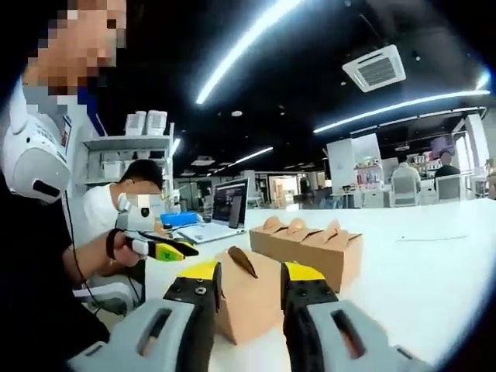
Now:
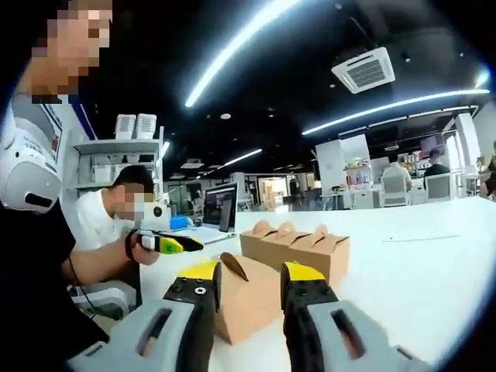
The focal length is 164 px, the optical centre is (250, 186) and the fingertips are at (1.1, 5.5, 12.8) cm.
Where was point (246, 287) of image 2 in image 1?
[255, 284]
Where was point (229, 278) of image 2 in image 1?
[237, 275]
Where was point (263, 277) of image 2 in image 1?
[274, 273]
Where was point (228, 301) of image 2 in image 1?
[234, 298]
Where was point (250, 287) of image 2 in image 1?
[259, 284]
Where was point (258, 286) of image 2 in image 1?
[268, 283]
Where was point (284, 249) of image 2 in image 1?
[295, 246]
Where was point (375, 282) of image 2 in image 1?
[387, 282]
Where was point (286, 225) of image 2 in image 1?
[297, 222]
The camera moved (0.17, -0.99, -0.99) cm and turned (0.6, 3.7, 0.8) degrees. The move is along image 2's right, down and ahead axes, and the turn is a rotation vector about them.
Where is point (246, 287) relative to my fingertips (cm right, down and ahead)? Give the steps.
In image 1: (255, 284)
Lens distortion: too large to triangulate
Estimated depth ~ 16.8 cm
Right of the camera ~ -0.5 cm
Down from the camera ~ 12.0 cm
From the fingertips = (right, down, depth) - fingertips = (-0.5, 12.0, 16.8) - (1.1, 5.5, 12.8) = (-1.6, 6.5, 4.0) cm
Would closing now pinch that exact spot? no
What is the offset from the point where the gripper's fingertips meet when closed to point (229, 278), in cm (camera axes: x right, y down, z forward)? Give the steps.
In image 1: (237, 275)
Lens distortion: too large to triangulate
Estimated depth ~ 17.9 cm
Right of the camera ~ -2.7 cm
Down from the camera ~ 11.4 cm
From the fingertips = (right, down, depth) - fingertips = (-2.7, 11.4, 17.9) - (1.1, 5.5, 12.8) = (-3.8, 5.9, 5.1) cm
Would closing now pinch that exact spot? no
